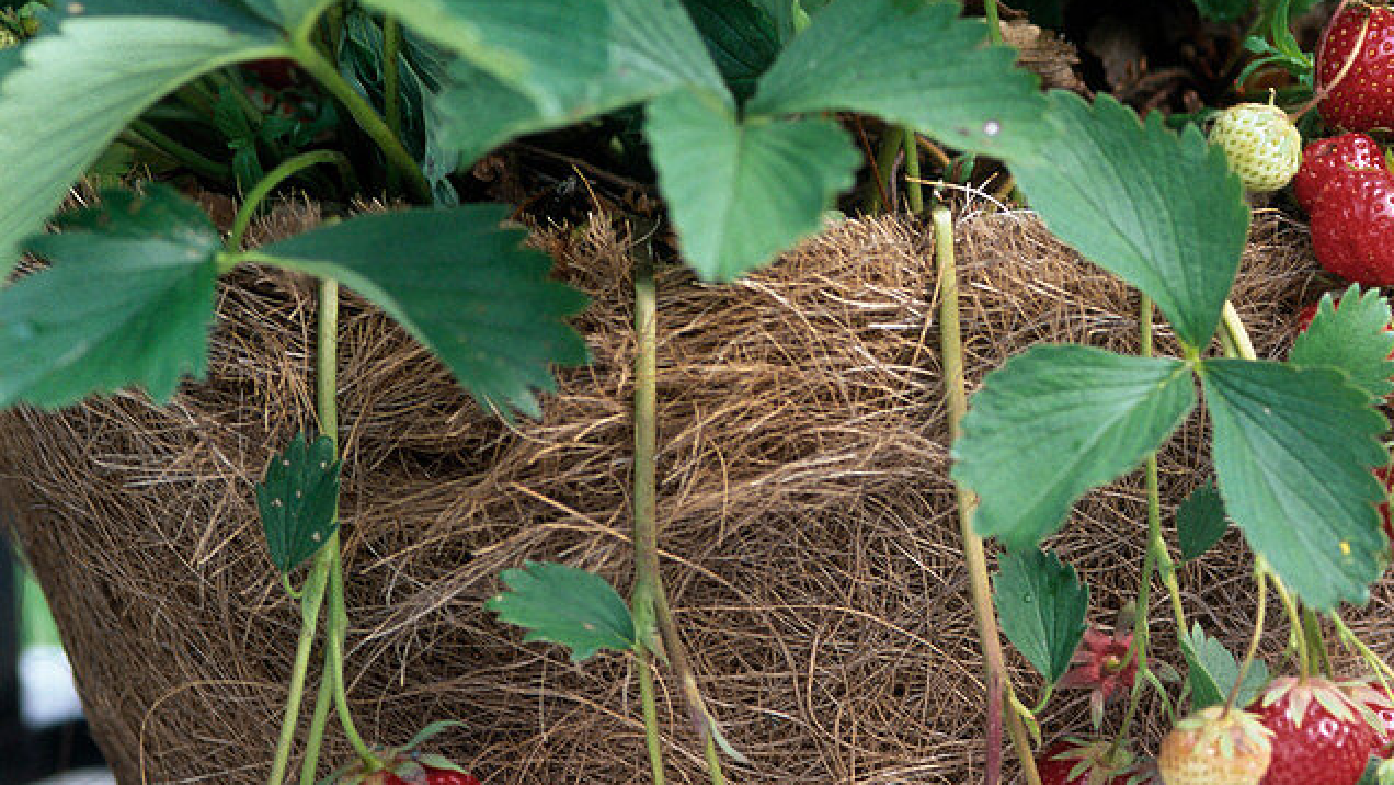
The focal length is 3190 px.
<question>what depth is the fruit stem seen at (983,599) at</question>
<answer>Roughly 59.7 centimeters.</answer>
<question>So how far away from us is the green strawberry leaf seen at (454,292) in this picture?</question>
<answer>The green strawberry leaf seen at (454,292) sits about 54.2 centimeters away.</answer>
